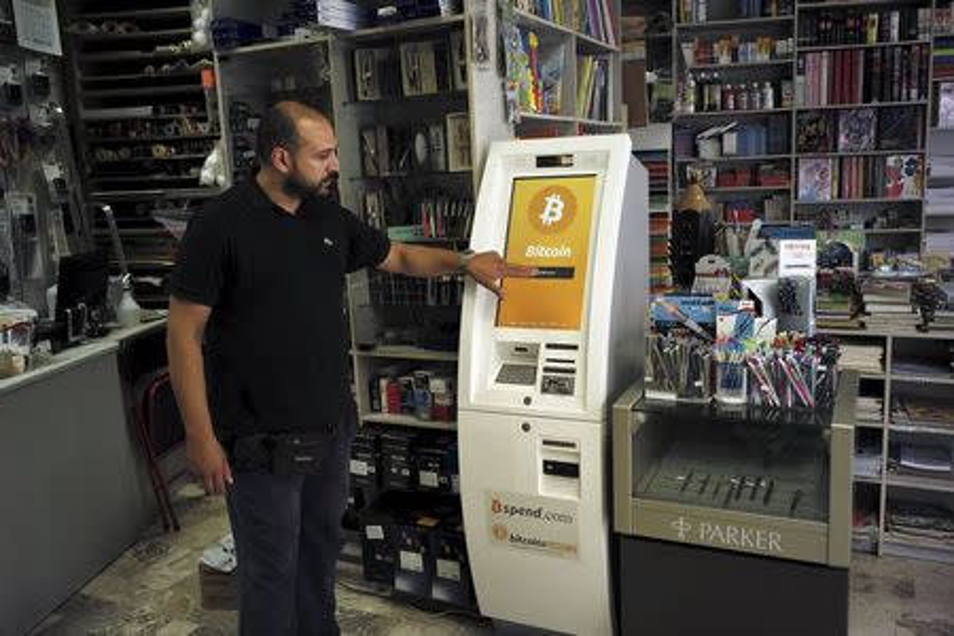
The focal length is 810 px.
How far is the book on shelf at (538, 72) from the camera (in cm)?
310.4
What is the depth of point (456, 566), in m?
2.752
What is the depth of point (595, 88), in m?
3.795
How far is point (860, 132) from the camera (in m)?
5.672
